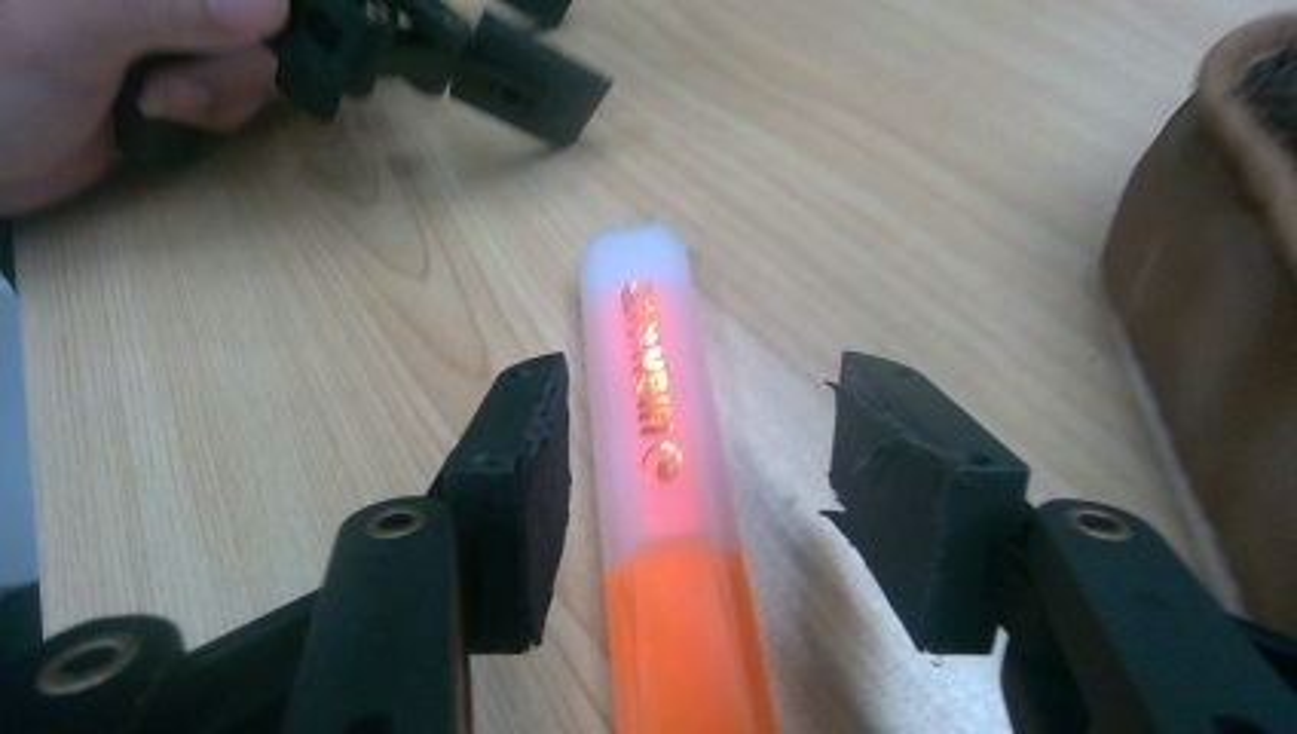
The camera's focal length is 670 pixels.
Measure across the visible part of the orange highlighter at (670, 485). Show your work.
True size ~ 2.4 cm
Opposite edges: (597, 499), (726, 475)
Size in pixels = sqrt((726 - 597)**2 + (499 - 475)**2) = 131 px
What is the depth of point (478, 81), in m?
0.17
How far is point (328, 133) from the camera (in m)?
0.22
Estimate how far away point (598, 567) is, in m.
0.12
